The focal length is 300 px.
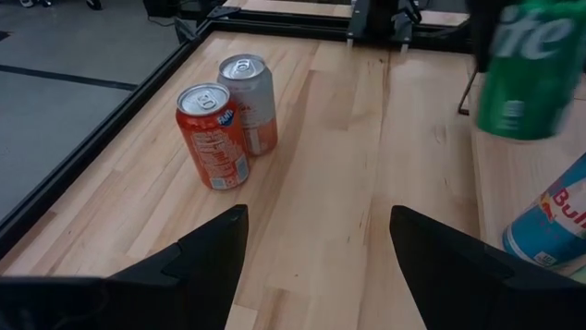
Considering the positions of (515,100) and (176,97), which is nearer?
(515,100)

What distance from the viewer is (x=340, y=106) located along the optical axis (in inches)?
18.99

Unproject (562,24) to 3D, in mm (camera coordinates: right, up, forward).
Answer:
(188, 98, 207)

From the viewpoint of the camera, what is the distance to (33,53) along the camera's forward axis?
2453 mm

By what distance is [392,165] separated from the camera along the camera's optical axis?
397 millimetres

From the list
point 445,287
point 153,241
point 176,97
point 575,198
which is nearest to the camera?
point 445,287

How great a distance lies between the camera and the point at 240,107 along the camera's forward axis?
354 millimetres

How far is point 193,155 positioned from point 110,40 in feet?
9.379

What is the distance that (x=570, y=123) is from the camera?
0.370 m

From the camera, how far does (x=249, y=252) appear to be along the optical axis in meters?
0.323

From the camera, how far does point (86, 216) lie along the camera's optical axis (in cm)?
36.0

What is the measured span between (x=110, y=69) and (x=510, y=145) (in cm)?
258.3

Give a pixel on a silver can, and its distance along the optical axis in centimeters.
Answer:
(249, 103), 35.1 centimeters

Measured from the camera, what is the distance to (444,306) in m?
0.075

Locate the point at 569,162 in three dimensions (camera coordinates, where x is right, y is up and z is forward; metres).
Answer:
(0.311, 0.003, 0.330)

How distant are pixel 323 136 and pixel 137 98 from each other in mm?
317

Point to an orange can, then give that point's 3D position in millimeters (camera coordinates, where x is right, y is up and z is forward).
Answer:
(212, 135), at (-82, 30, 304)

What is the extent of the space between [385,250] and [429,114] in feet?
0.820

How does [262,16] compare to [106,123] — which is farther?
[262,16]
